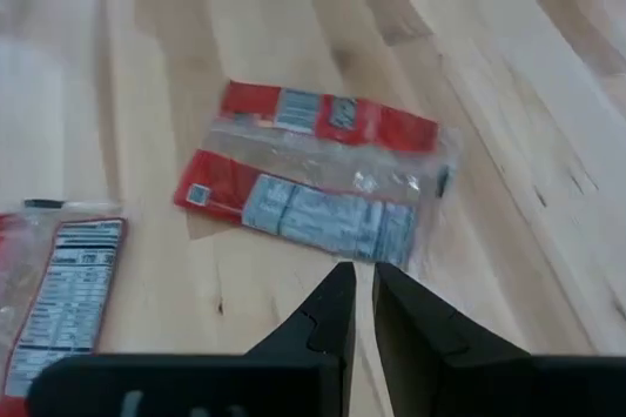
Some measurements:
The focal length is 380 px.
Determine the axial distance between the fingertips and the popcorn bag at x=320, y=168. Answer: 0.167 m
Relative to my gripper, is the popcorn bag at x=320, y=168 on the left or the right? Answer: Left
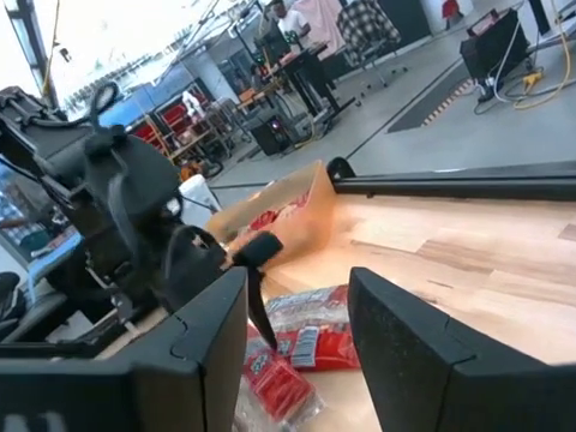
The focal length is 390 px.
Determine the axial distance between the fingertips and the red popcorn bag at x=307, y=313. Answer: 0.256 m
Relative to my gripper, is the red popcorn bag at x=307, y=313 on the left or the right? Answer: Right
